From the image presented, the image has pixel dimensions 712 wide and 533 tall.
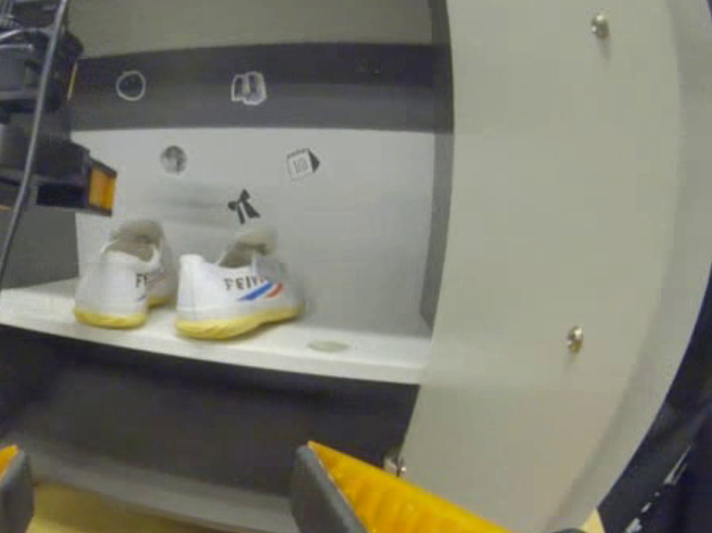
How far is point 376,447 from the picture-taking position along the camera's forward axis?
59.4cm

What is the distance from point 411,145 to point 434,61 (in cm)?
12.2

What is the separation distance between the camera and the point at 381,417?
2.166 feet

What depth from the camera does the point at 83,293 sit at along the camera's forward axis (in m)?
0.41

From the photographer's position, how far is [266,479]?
50.8 cm

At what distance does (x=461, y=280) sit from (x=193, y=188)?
1.448 feet

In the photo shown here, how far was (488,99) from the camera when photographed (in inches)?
10.29

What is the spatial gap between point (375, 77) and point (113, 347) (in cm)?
57.4

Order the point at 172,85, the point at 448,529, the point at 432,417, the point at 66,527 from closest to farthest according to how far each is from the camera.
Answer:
the point at 448,529 → the point at 432,417 → the point at 66,527 → the point at 172,85

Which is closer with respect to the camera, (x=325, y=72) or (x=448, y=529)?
(x=448, y=529)

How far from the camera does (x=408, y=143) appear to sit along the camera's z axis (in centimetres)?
61.4

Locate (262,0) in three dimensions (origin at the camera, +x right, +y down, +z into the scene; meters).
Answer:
(-0.089, -0.384, 0.566)

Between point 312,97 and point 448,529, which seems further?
point 312,97

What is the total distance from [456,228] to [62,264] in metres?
0.56

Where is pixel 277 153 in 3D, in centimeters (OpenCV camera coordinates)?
(-9.3, -16.0, 62.2)

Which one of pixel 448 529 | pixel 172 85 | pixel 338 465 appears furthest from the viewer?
pixel 172 85

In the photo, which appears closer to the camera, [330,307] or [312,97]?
[312,97]

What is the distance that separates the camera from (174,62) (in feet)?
1.94

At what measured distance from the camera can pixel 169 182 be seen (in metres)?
0.64

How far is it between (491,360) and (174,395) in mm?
524

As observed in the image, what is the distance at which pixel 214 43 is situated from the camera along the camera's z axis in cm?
58.3

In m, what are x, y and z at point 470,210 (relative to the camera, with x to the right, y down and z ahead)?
(0.071, -0.036, 0.303)

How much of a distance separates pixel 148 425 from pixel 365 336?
30.7cm
